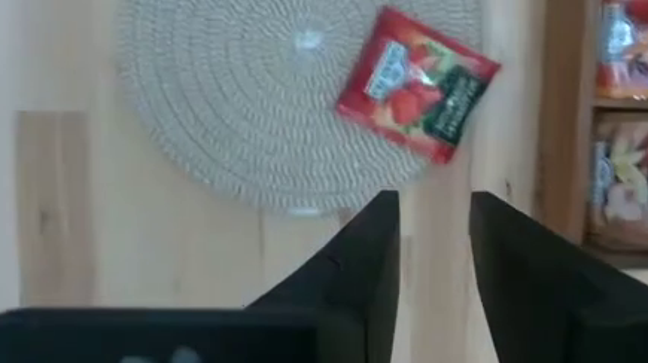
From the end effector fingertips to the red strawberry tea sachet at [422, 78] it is 16.5 centimetres.
